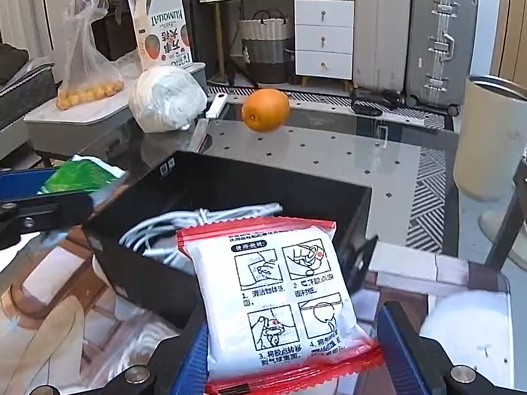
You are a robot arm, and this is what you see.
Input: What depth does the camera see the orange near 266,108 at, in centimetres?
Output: That's 44.9 cm.
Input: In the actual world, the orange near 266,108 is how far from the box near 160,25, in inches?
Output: The distance is about 35.4 in.
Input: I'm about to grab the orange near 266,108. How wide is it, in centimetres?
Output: 6.6 cm wide.
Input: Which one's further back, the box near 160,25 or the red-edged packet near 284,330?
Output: That would be the box.
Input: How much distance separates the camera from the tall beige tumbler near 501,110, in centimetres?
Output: 27.3 cm from the camera.
